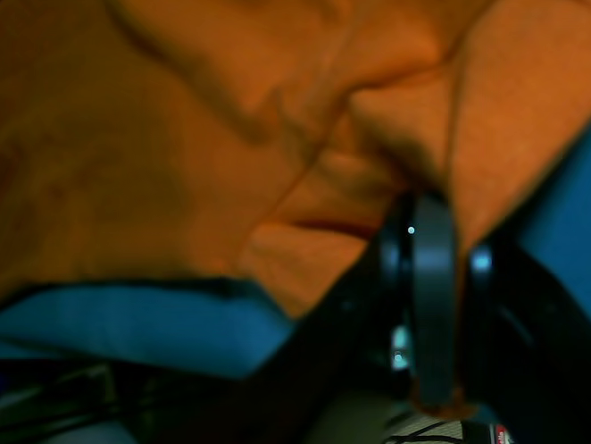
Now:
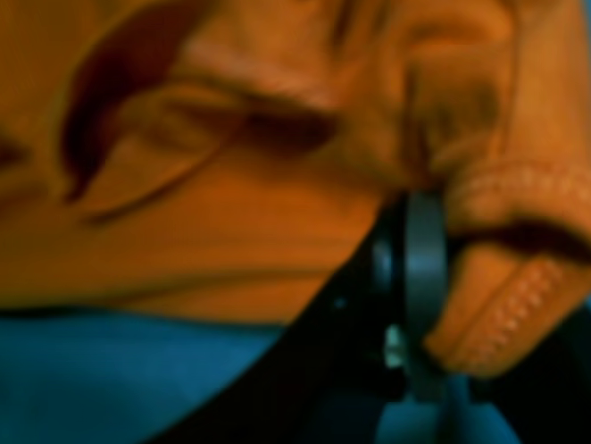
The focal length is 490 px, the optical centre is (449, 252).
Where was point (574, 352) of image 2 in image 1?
on the gripper
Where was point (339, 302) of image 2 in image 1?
on the gripper
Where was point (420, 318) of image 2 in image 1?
moved
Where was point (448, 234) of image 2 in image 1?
moved
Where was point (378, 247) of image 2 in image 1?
on the gripper
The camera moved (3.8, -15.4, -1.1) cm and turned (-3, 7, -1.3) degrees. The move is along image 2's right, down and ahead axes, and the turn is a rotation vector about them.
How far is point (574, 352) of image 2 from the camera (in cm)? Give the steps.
Match in image 1: it moves with the camera, so can't triangulate
Depth ≈ 7.1 cm
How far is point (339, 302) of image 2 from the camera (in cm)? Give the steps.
Match in image 1: it moves with the camera, so can't triangulate
Depth ≈ 8.2 cm
